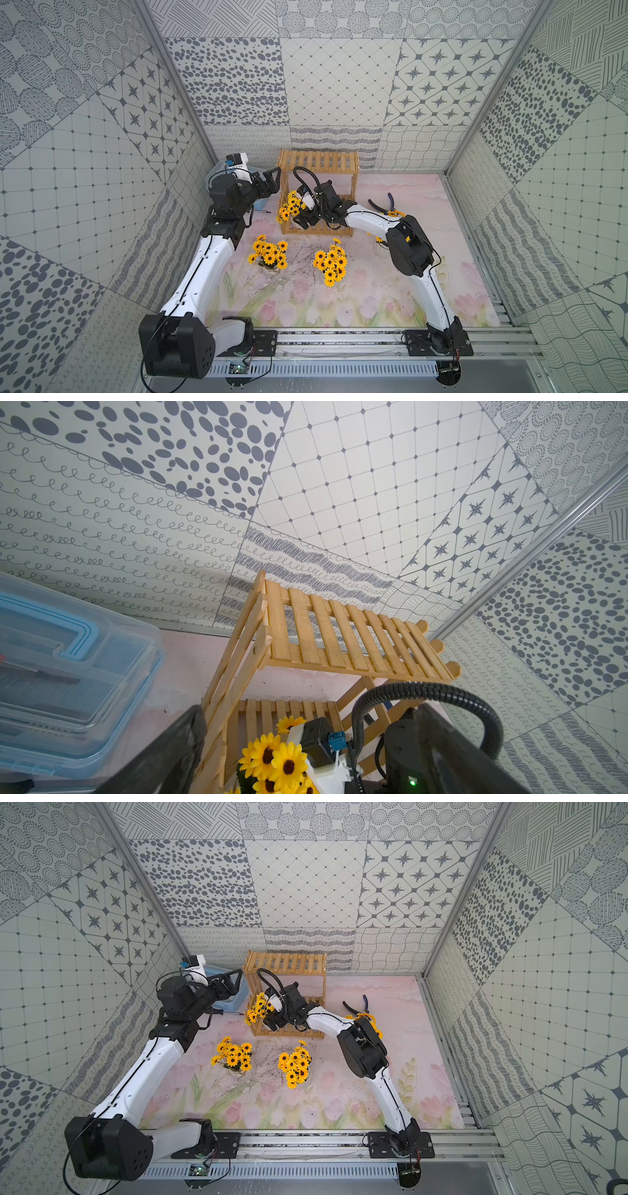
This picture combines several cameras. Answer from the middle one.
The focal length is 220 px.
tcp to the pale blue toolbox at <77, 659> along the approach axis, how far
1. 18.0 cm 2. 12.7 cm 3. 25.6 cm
2
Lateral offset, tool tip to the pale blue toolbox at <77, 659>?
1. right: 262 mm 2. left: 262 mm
2
